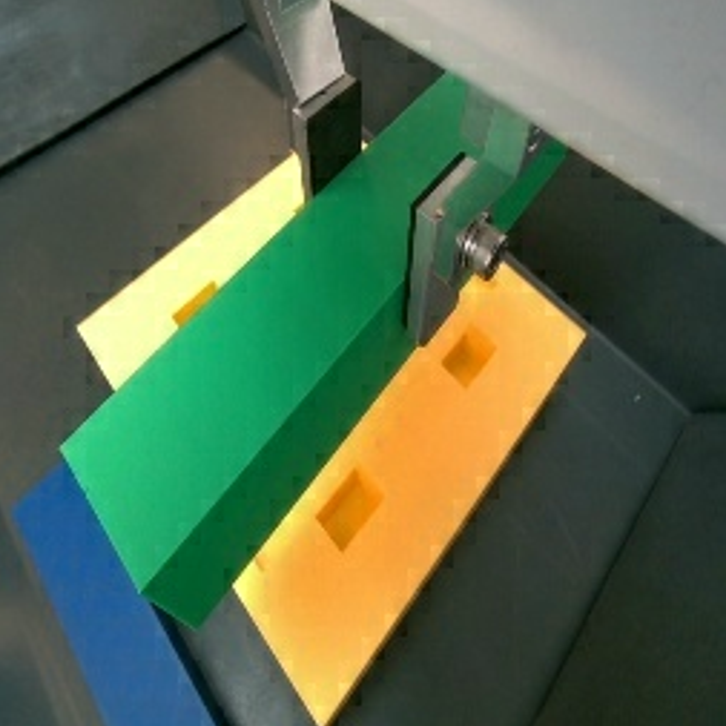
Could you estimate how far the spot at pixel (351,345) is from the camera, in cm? About 12.6 cm.
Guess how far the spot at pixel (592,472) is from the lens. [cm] About 30.5 cm.
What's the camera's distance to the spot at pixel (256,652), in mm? About 252 mm.
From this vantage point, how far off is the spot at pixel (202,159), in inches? About 16.7 in.
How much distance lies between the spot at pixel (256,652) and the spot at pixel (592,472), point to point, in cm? About 23.2 cm.
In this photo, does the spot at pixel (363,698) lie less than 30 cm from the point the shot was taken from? Yep.
